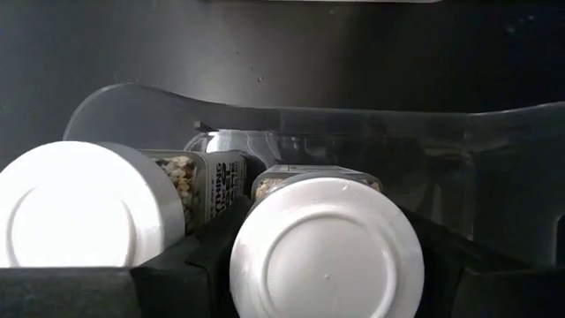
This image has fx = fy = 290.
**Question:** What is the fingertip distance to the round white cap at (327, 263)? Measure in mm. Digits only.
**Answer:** 45

